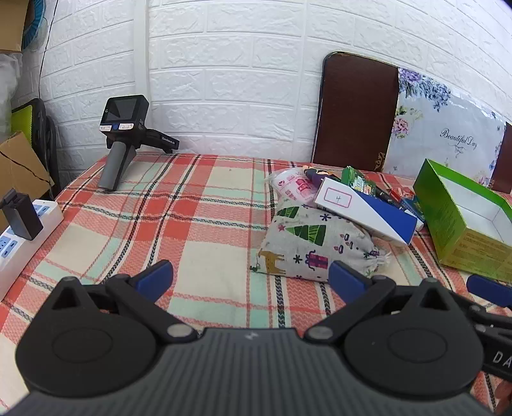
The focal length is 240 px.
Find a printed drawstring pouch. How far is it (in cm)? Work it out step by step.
Position in the image: (307, 246)
Opposite edges: (312, 280), (336, 215)
Apparent span = √((336 − 312)² + (280 − 215)²) = 69 px
Actual span ≈ 7.3 cm
Depth = focal length × actual span ÷ apparent span = 240 × 7.3 ÷ 69 = 25.4 cm
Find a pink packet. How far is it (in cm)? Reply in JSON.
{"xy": [294, 186], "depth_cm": 35.4}
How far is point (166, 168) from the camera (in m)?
0.439
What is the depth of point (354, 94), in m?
0.418
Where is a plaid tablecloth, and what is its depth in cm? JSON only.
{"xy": [205, 230], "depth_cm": 30.3}
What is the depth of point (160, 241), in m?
0.283
